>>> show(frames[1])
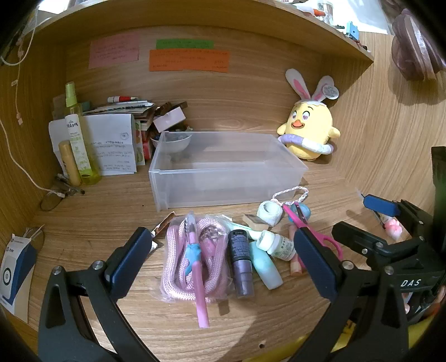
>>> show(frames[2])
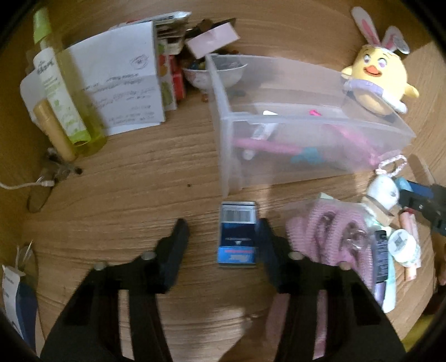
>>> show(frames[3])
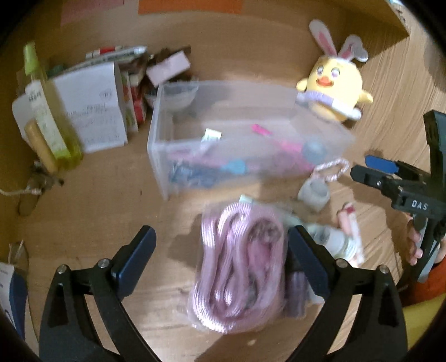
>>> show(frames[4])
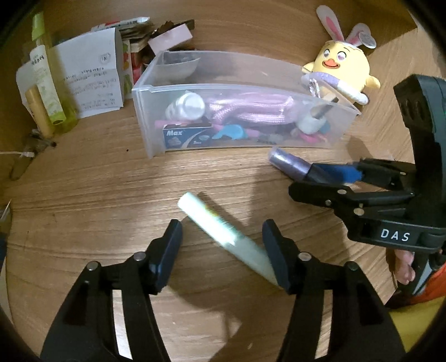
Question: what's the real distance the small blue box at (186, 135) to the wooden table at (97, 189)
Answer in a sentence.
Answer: It's about 0.105 m.

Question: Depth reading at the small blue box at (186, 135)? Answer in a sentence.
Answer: I'd say 0.158 m.

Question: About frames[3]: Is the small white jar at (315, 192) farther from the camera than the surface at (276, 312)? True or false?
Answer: True

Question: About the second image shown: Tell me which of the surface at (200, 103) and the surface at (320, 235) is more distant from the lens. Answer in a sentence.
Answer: It would be the surface at (200, 103).

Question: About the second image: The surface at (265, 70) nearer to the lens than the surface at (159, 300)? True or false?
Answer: False

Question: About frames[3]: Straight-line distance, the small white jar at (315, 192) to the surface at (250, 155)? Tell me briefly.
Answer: 0.092 m

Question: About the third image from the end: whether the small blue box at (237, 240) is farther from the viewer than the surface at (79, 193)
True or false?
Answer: False

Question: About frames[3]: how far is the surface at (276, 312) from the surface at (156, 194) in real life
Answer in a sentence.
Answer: They're about 0.172 m apart.

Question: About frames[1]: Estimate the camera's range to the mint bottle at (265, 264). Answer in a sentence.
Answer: I'd say 0.186 m.

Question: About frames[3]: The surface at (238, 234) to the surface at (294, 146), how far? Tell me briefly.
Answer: Approximately 0.108 m.

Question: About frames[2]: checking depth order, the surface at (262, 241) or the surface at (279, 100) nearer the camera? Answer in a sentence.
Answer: I'd say the surface at (262, 241).

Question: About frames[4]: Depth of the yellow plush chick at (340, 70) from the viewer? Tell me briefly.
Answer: Around 0.244 m.

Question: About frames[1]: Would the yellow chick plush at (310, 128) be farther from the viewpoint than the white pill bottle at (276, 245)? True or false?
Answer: True

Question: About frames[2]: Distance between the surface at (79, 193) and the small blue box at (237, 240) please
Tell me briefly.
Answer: Best guess: 0.177 m.

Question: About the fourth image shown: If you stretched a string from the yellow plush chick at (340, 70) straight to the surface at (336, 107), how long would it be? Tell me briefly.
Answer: About 0.221 m, straight-line.

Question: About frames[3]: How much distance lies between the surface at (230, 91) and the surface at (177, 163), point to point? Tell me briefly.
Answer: Roughly 0.180 m.

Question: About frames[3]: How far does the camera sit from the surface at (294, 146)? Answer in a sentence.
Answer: It's 0.170 m away.

